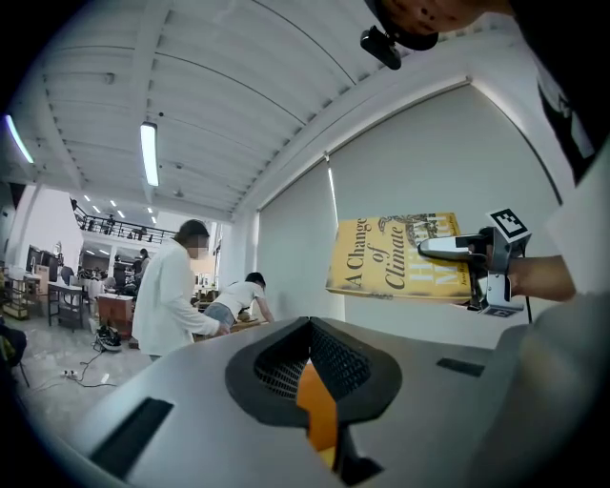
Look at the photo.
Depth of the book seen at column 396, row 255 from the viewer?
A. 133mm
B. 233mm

B. 233mm

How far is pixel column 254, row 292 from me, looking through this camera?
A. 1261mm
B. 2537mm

A. 1261mm

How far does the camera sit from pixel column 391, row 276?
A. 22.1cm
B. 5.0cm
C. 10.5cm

A. 22.1cm

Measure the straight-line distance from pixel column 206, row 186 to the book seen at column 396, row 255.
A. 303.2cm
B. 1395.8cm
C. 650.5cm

A. 303.2cm

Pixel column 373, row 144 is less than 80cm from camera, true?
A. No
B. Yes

A. No

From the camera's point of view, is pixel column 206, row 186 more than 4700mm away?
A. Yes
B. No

B. No

